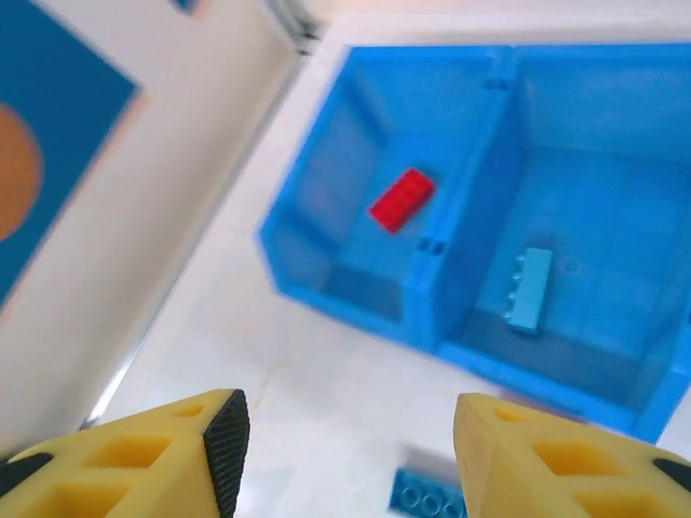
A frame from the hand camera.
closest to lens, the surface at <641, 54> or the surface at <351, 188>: The surface at <641, 54>.
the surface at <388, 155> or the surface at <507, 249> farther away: The surface at <388, 155>.
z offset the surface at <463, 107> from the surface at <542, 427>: 32.0 cm.
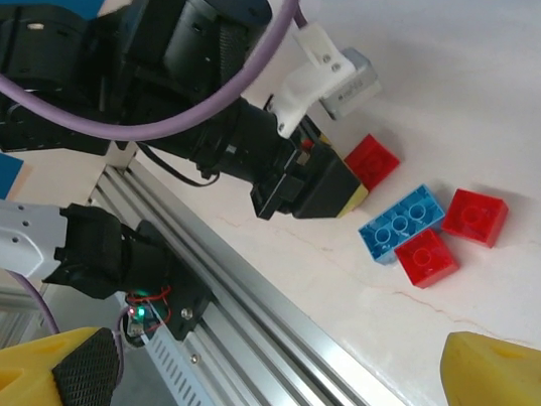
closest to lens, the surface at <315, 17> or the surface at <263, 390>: The surface at <263, 390>.
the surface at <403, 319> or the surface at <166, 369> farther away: The surface at <166, 369>.
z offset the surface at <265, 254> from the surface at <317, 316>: 6.3 cm.
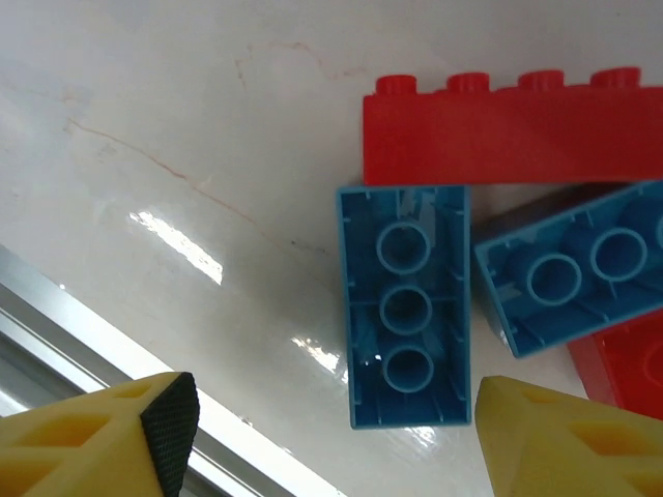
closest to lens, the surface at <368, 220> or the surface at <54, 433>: The surface at <54, 433>.
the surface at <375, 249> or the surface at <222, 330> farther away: The surface at <222, 330>.
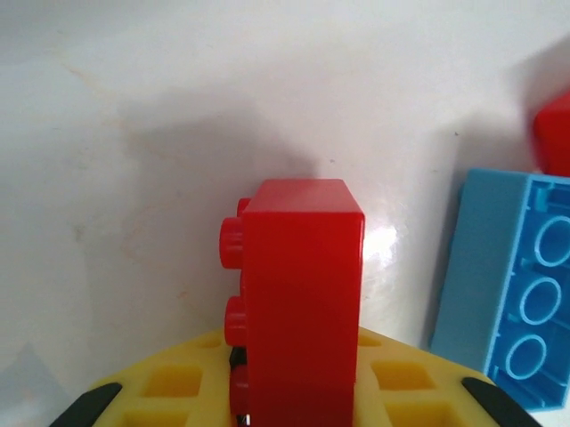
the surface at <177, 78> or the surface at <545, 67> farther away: The surface at <545, 67>.
